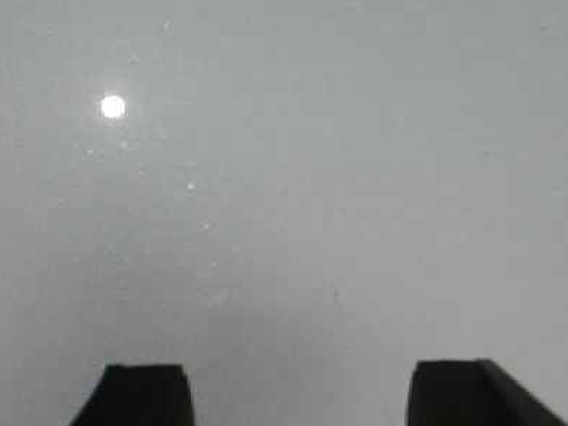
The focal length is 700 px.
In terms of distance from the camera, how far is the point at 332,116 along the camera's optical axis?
0.355m

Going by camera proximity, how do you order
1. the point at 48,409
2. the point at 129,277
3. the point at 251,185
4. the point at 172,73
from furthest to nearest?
the point at 172,73 → the point at 251,185 → the point at 129,277 → the point at 48,409

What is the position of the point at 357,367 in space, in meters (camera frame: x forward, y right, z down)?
(0.307, 0.032, 0.067)

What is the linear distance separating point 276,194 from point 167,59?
93mm

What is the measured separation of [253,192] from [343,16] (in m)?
0.115

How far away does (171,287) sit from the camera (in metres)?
0.316

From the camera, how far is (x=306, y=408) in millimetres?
299

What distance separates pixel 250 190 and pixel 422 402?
0.243m

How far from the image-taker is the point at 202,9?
37.7 centimetres

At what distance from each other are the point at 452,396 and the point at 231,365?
0.214 meters

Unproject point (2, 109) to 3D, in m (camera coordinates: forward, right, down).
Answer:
(0.347, -0.137, -0.050)

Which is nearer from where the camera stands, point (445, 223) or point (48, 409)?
point (48, 409)

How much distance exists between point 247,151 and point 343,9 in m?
0.100

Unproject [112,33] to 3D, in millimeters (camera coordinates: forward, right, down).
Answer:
(368, -88, -92)

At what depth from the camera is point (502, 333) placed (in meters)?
0.316

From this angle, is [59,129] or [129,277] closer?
[129,277]

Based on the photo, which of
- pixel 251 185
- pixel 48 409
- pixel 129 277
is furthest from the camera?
pixel 251 185

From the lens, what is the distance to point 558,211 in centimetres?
34.1

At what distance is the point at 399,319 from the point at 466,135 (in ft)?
0.338

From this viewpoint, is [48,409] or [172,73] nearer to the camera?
[48,409]

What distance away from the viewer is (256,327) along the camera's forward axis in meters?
0.311

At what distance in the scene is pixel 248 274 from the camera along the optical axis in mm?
321

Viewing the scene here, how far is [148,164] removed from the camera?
33.9cm
